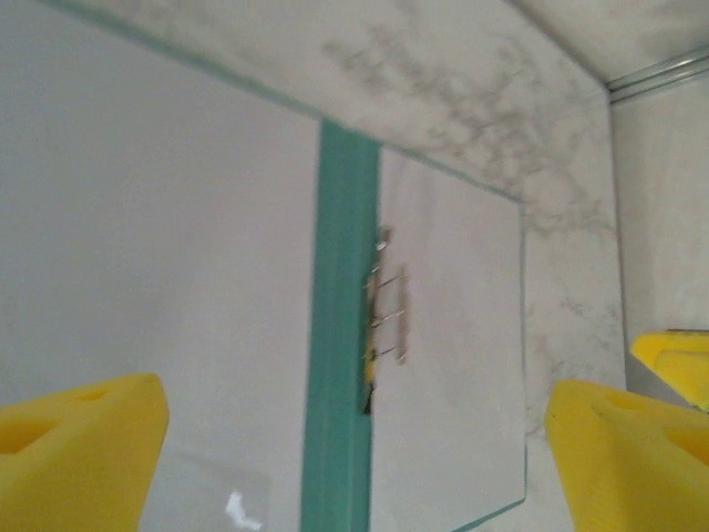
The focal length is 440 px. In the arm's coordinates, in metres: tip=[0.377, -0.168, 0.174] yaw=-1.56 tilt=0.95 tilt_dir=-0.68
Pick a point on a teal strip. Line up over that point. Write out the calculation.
Teal strip: pixel (338, 432)
Where the gripper would land: (146, 360)
Offset right in the image ~ 0.123 m
Offset up in the image ~ -0.050 m
Image right, in the arm's axes = (cos(yaw), sin(yaw)) = (cos(-1.56), sin(-1.56)) = (0.011, -1.000)
Image up, in the arm's axes = (-sin(yaw), cos(yaw)) = (1.000, 0.011)
Move = offset right * image right + offset up * image up = 0.123 * (0.011, -1.000) + (-0.050) * (1.000, 0.011) = (-0.049, -0.124) m
New position = tip + move = (0.377, -0.168) + (-0.049, -0.124) = (0.328, -0.292) m
Distance to move = sqrt((-0.049)**2 + (-0.124)**2) = 0.133 m
Lined up already (within 0.02 m)? 0.133 >= 0.02, so no
